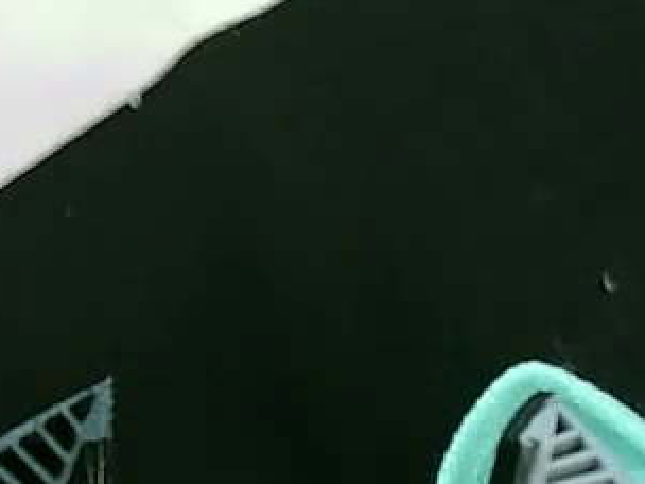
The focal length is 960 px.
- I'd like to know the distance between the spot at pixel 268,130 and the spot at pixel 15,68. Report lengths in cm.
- 12.8 cm
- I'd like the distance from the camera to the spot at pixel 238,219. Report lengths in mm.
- 397 mm
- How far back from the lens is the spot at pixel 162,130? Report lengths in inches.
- 16.6 in
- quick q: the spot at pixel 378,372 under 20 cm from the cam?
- No
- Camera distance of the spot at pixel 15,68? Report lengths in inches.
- 17.1 in
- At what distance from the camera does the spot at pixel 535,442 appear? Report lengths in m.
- 0.119 m
